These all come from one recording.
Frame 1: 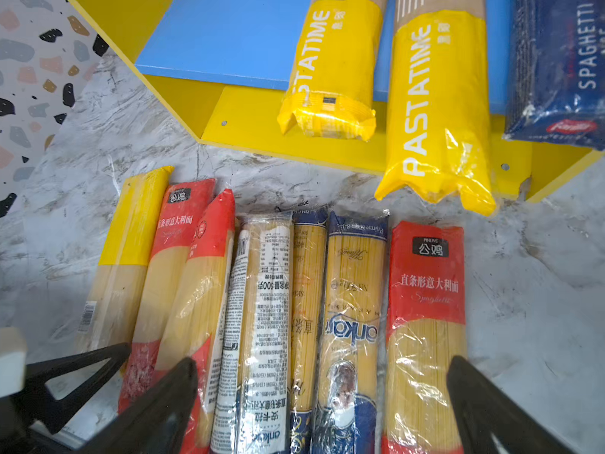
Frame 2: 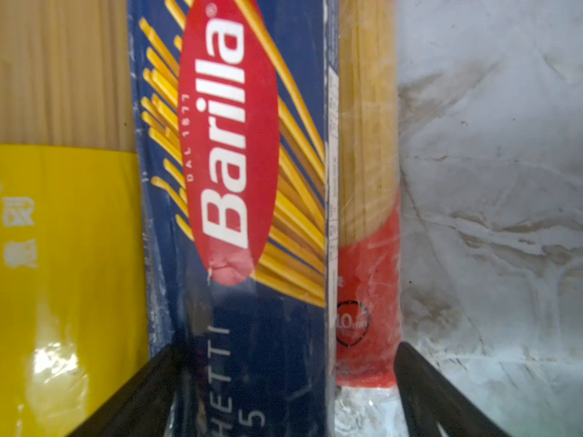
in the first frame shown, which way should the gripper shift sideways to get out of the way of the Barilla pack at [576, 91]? left
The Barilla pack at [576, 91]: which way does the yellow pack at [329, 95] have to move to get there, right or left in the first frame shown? right
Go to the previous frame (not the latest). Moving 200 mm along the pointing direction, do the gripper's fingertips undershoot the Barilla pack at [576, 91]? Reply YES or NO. NO
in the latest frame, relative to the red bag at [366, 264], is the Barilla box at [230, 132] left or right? left
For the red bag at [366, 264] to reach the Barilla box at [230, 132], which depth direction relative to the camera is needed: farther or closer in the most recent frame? closer
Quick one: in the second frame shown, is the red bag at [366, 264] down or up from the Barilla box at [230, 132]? down
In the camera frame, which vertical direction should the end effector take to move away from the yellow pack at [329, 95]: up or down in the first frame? down
